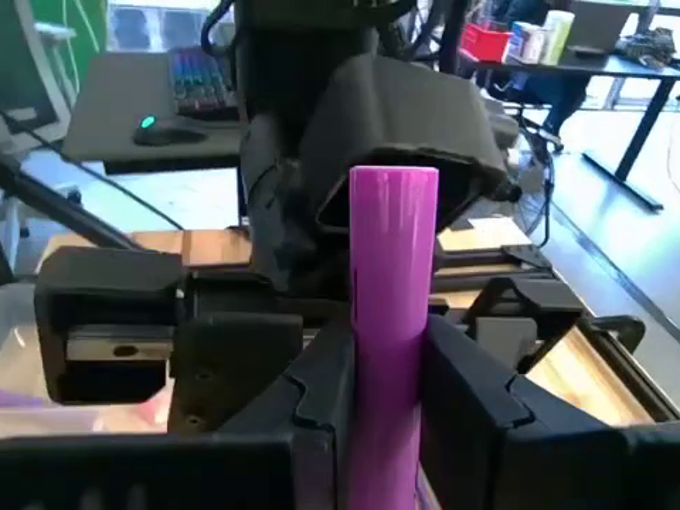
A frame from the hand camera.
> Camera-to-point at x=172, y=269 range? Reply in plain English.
The point at x=172, y=269 sits about 12.3 cm away.
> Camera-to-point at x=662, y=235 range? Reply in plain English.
The point at x=662, y=235 sits about 266.6 cm away.
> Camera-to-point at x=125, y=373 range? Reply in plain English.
The point at x=125, y=373 sits about 13.3 cm away.
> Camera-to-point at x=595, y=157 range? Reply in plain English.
The point at x=595, y=157 sits about 334.1 cm away.
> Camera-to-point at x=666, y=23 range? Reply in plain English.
The point at x=666, y=23 sits about 270.3 cm away.
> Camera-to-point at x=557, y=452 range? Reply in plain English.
The point at x=557, y=452 sits about 4.6 cm away.
